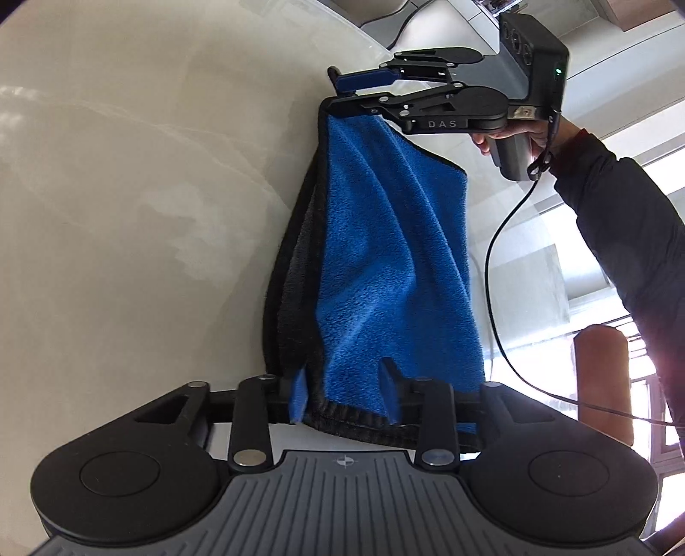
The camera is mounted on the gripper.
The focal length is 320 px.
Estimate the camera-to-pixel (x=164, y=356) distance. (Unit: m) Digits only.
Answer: 0.156
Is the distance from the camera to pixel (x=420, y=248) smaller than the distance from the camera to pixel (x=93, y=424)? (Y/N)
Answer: N
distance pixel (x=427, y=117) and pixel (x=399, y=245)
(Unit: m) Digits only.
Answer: 0.106
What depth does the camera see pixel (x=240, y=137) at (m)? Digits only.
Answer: 0.232
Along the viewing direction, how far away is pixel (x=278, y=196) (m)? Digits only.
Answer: 0.239
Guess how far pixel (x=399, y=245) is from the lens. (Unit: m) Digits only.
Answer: 0.260
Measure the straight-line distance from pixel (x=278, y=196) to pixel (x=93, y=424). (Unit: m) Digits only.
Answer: 0.205
